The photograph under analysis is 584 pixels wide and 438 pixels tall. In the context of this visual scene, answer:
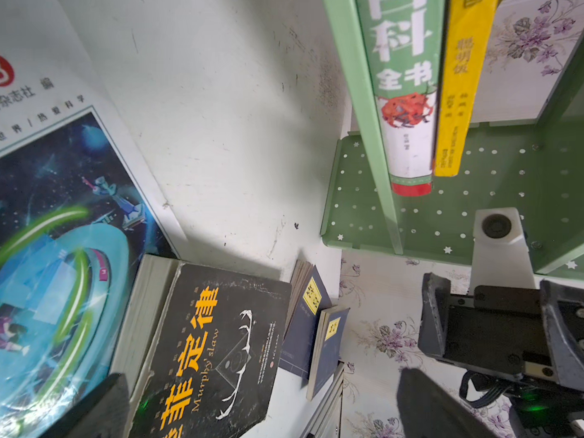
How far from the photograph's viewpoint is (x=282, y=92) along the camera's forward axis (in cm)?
32.1

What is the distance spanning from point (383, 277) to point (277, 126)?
0.468 m

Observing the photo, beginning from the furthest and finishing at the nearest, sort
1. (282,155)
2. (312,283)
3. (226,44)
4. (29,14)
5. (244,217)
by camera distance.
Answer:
(312,283)
(282,155)
(244,217)
(226,44)
(29,14)

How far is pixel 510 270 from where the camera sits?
271 millimetres

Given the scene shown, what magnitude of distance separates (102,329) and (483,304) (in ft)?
0.973

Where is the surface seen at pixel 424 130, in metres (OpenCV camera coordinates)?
(0.073, -0.046, 0.166)

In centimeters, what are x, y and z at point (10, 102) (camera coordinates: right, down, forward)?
(-11.3, -4.4, 10.2)

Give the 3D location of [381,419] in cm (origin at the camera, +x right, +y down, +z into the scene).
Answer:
(21.0, 44.9, 67.8)

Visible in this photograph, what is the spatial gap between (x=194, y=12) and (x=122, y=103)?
3.63 inches

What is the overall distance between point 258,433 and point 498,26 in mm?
732

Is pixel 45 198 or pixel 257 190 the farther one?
pixel 257 190

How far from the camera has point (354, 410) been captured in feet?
2.307

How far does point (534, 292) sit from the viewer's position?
24.8cm

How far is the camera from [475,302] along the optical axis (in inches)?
10.47

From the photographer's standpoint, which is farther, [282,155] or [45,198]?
[282,155]

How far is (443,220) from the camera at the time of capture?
38.9 centimetres

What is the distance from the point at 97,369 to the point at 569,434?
15.24 inches

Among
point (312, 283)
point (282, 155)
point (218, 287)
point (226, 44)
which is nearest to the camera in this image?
point (218, 287)

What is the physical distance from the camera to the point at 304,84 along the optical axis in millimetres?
371

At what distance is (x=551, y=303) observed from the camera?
0.190 metres

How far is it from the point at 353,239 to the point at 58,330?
36.9 cm

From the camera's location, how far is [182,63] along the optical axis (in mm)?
189

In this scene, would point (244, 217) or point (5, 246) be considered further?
point (244, 217)
